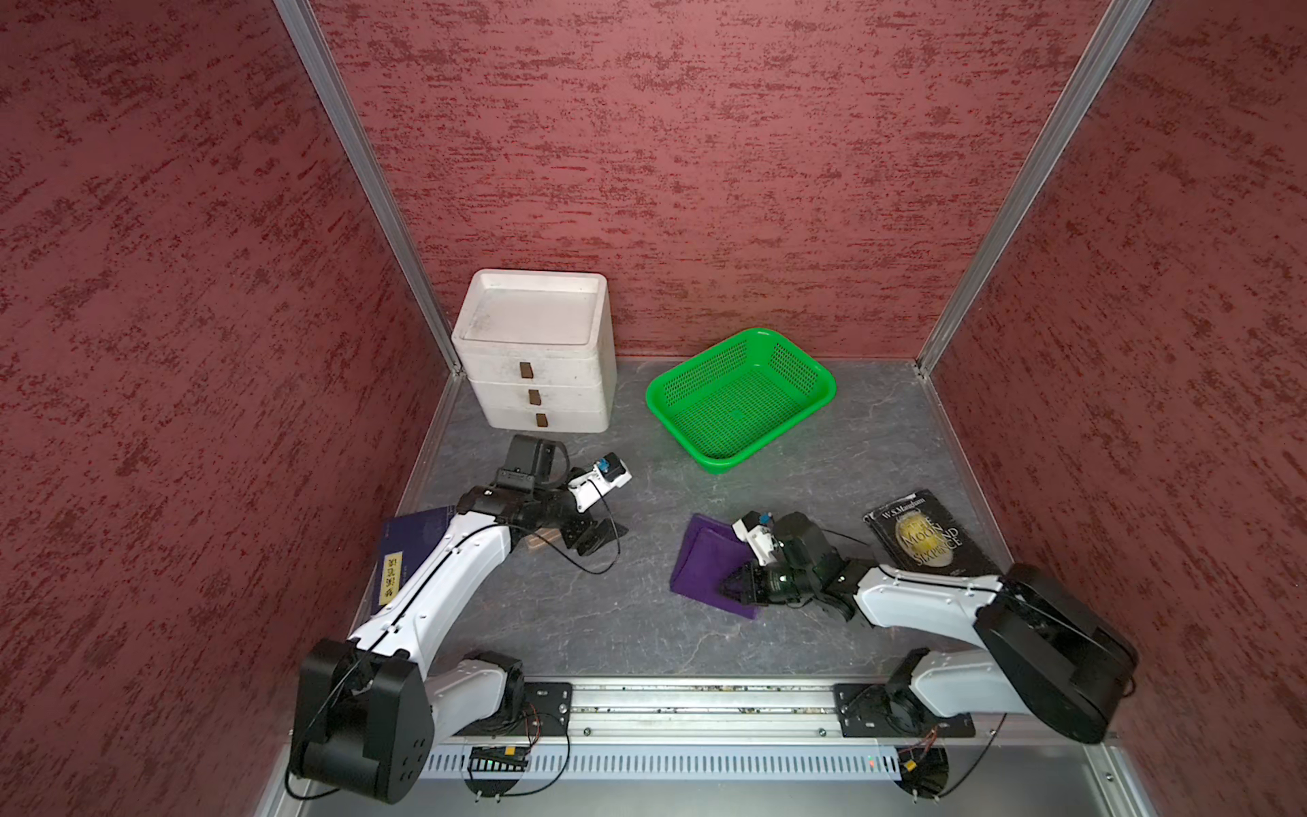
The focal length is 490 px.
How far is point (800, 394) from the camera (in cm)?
114.5
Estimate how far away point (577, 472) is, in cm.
78.2
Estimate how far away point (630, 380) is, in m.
1.20
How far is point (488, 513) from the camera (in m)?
0.57
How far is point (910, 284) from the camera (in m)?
1.10
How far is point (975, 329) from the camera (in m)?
1.10
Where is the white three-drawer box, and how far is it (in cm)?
(538, 349), 90.3 cm
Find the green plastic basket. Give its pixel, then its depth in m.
(719, 404), 1.141 m
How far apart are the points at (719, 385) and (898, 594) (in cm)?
66.6
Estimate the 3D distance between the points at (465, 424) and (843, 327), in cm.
91.8
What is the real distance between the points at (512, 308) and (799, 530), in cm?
68.8
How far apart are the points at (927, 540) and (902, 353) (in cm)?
52.5
